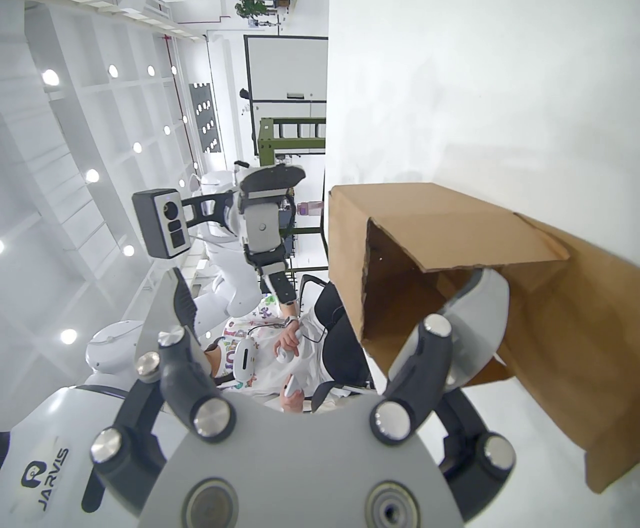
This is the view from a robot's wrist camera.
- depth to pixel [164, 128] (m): 5.198
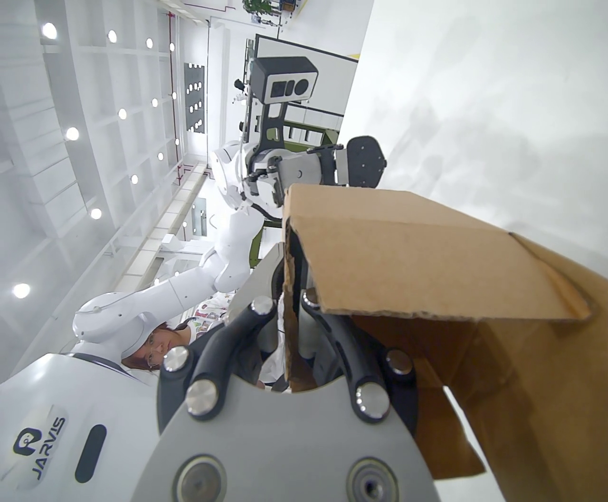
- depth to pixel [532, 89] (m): 0.148
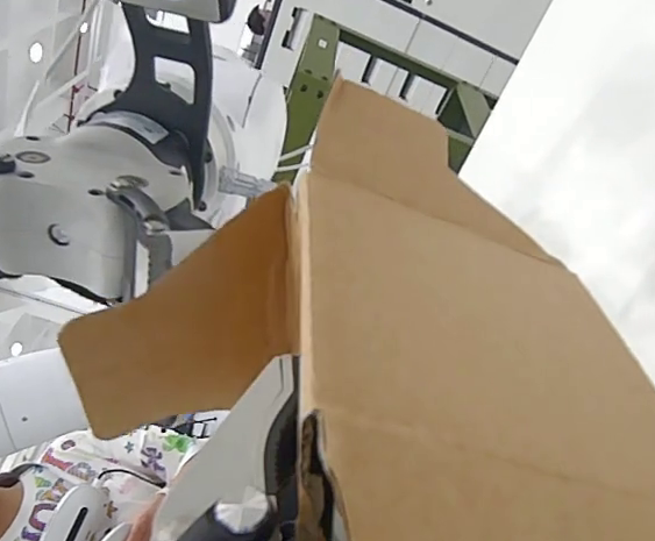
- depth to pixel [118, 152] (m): 0.225
